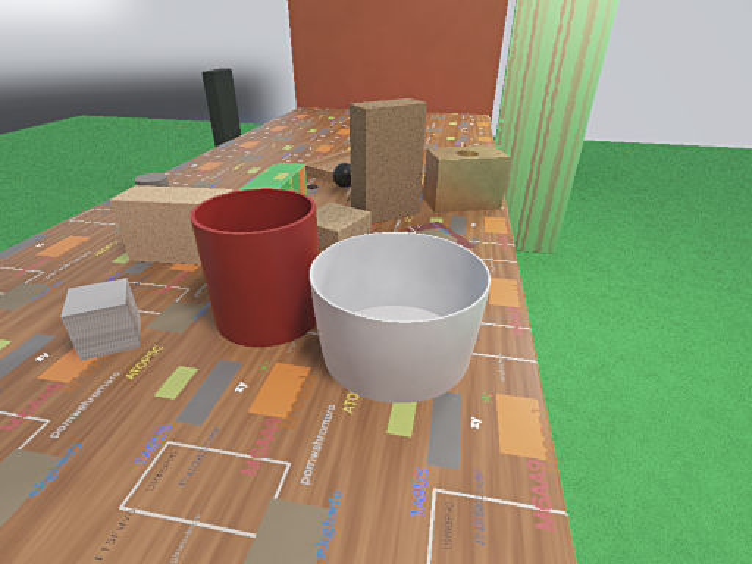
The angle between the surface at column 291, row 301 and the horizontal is 89 degrees.
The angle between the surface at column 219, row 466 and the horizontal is 0 degrees.
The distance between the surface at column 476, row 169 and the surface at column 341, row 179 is 22 centimetres.
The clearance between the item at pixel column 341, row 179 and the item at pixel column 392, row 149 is 10 centimetres.
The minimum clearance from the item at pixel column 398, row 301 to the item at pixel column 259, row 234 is 1 centimetre.
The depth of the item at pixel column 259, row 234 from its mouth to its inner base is 10 centimetres.
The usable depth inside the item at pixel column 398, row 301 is 7 centimetres.
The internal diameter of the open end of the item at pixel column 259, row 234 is 9 centimetres.
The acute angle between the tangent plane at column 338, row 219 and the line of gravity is 89 degrees.
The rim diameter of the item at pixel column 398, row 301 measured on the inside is 13 centimetres.
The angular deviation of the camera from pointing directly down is 59 degrees.
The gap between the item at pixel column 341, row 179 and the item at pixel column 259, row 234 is 28 centimetres.
